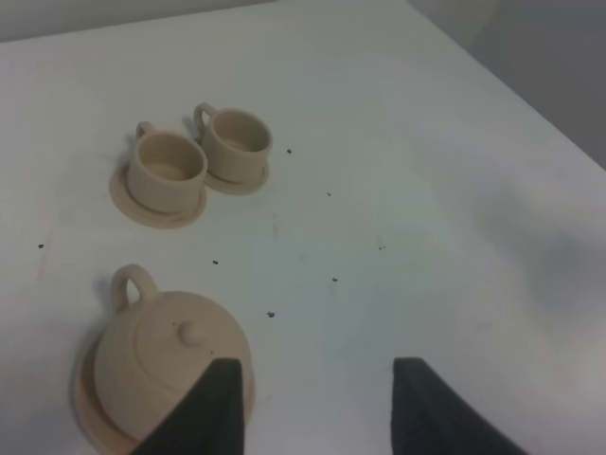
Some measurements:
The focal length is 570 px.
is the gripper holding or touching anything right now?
no, its dark fingers are open and don't seem to be holding anything.
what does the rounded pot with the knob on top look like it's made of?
ceramic or clay, by the look of it
delta depth the spot at pixel [361, 166] vs the spot at pixel [95, 430]?
The spot at pixel [361, 166] is farther by 25.4 cm.
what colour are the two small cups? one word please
beige
Estimate depth: the spot at pixel [291, 159].
The spot at pixel [291, 159] sits about 54.8 cm away.
Compared with the spot at pixel [500, 180], is the teapot at pixel [166, 360] closer to the camera?
Yes
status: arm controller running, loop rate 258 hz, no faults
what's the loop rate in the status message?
258 hz
Is the spot at pixel [52, 318] or the spot at pixel [236, 45] the nearer one?
Going with the spot at pixel [52, 318].
